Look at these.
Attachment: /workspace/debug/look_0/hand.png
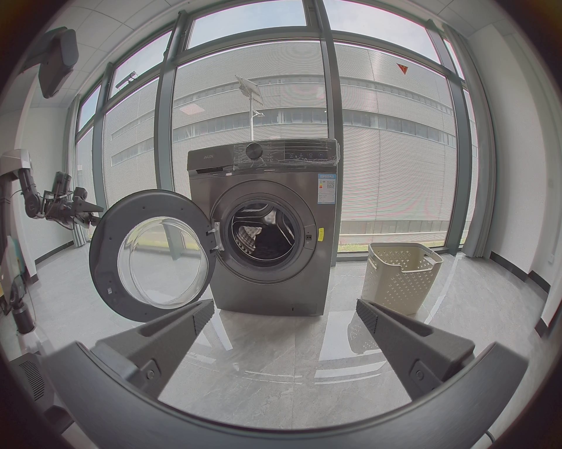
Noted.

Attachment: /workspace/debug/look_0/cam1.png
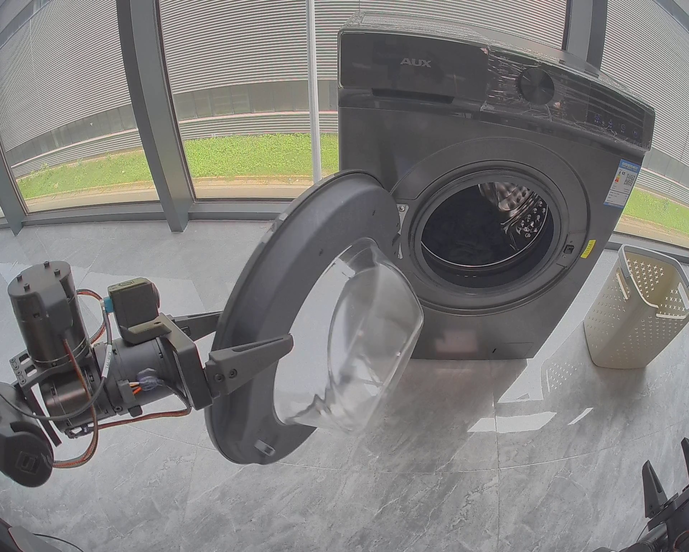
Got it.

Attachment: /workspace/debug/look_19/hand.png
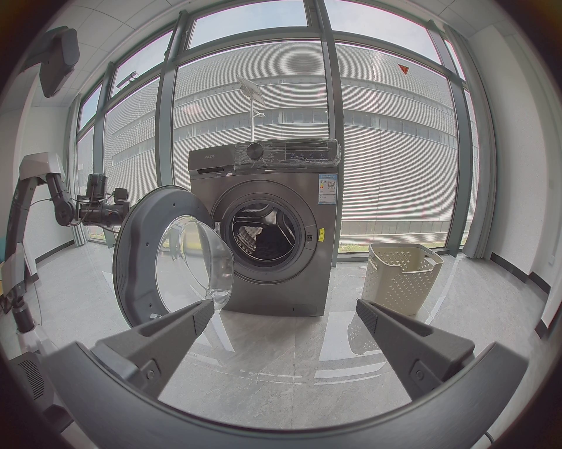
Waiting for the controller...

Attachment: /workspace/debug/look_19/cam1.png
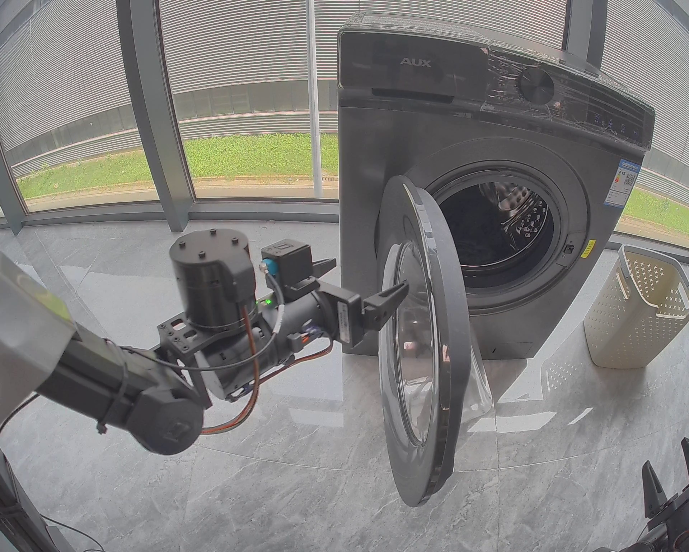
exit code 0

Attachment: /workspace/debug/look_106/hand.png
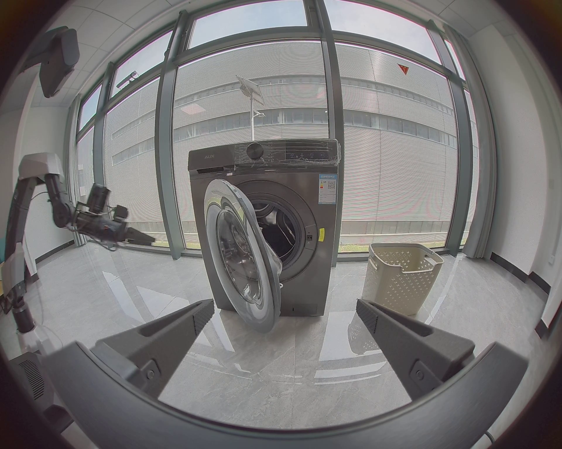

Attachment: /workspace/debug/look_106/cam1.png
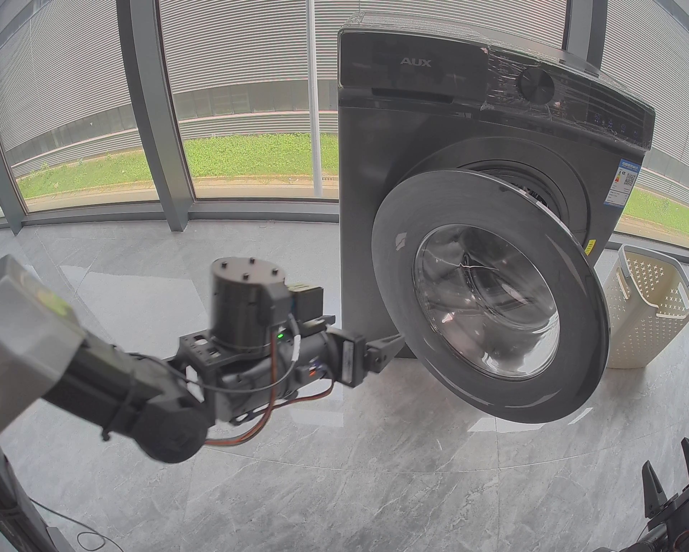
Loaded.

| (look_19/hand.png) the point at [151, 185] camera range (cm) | 127.6 |
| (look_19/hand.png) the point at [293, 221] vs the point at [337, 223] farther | point at [337, 223] |
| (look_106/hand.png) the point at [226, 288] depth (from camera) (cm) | 57.2 |
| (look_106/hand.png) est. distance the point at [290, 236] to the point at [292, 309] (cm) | 38.9 |
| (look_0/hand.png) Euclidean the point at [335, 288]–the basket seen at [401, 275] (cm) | 46.2 |
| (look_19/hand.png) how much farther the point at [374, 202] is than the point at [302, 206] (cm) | 55.0 |
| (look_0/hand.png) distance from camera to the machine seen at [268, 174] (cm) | 52.8 |
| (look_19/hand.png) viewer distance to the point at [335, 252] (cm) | 116.3 |
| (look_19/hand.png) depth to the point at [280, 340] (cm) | 59.9 |
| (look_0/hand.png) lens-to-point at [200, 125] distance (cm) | 108.2 |
